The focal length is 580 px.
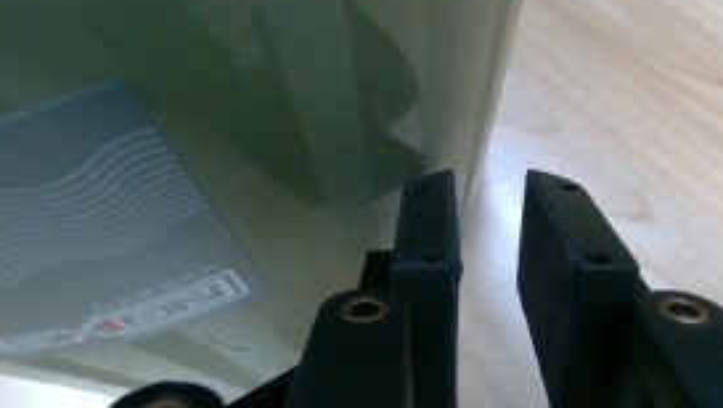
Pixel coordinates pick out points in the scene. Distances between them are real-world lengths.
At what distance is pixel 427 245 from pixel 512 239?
10.4cm

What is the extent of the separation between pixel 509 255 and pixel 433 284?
10.6 cm

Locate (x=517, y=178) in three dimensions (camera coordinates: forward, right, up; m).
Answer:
(0.187, 0.052, 0.008)

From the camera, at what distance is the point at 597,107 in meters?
0.196

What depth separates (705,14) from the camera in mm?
210

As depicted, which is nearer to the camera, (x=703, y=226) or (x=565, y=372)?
(x=565, y=372)

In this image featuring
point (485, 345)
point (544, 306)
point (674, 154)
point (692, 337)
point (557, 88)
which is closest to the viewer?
point (692, 337)

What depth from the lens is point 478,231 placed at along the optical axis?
17.9cm

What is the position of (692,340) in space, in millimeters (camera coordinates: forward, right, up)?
(60, 37, -15)

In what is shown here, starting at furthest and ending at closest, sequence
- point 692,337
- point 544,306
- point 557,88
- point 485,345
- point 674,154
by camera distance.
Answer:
1. point 557,88
2. point 674,154
3. point 485,345
4. point 544,306
5. point 692,337

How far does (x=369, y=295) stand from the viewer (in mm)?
74

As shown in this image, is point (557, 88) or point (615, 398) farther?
point (557, 88)

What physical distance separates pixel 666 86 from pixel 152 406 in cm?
19.8

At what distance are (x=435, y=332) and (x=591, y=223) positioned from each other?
2.8 cm

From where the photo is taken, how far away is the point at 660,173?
0.587 feet

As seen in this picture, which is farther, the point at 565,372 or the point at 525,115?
the point at 525,115

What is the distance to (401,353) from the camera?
63mm

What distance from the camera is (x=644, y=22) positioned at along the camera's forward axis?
212 millimetres

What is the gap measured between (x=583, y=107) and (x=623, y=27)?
0.145ft

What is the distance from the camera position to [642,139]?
0.186 metres

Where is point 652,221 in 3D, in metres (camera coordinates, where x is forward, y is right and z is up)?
(0.172, 0.092, -0.005)

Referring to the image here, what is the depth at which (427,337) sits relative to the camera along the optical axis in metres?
0.077

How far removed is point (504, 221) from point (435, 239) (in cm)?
10.5
